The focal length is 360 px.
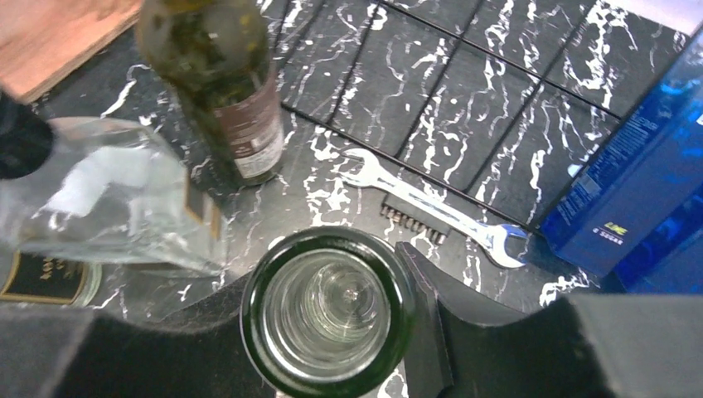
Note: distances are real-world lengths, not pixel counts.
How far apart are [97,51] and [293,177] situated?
25.9 centimetres

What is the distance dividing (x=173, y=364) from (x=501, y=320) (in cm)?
5.5

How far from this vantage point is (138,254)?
0.187 m

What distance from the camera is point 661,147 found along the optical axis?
11.43 inches

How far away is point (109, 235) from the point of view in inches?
6.50

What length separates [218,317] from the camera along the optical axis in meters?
0.072

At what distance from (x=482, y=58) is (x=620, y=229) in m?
0.259

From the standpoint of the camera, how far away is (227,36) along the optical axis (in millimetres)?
188

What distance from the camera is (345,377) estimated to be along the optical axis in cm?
8.6

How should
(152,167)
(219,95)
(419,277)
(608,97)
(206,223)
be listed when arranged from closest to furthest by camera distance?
(419,277)
(152,167)
(219,95)
(206,223)
(608,97)

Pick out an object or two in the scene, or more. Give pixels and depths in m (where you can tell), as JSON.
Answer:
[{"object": "silver wrench", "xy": [431, 207], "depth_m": 0.388}, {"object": "wine bottle", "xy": [327, 238]}]

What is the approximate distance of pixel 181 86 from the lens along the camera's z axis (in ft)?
0.676

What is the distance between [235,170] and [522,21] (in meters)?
0.432

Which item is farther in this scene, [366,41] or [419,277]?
[366,41]

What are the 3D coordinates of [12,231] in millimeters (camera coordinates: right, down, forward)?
(-144, 12, 151)

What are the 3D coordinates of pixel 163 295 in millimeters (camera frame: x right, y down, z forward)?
(-176, 87, 334)

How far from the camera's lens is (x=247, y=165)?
31.1 centimetres

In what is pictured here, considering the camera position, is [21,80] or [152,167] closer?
[152,167]
